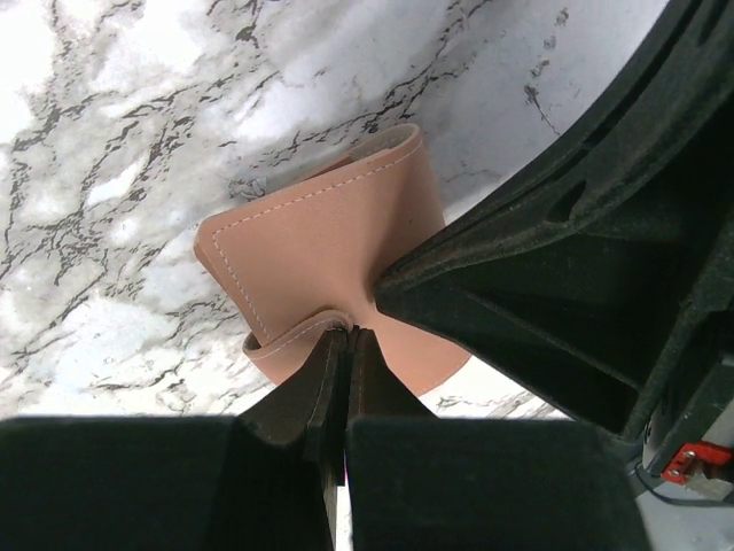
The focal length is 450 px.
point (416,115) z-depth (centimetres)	14
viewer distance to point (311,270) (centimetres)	14
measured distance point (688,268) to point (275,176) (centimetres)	11
